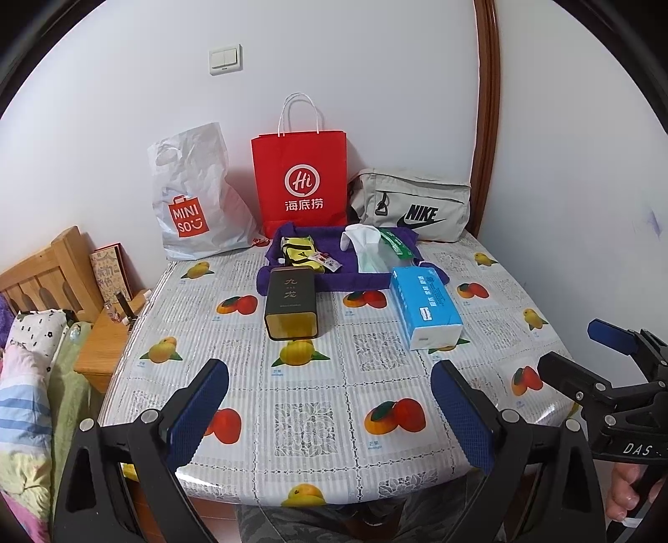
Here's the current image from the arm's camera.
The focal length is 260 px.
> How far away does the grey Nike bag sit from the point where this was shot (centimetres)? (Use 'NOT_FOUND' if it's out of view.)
62.3 centimeters.
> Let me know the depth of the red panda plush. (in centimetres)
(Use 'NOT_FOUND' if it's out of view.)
NOT_FOUND
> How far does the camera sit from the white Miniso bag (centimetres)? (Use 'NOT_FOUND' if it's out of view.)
47.8 centimeters.
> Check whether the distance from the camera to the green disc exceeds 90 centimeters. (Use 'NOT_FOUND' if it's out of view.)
NOT_FOUND
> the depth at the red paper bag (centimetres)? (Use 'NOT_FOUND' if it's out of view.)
58.7 centimeters.
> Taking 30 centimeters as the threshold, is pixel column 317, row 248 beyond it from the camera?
Yes.
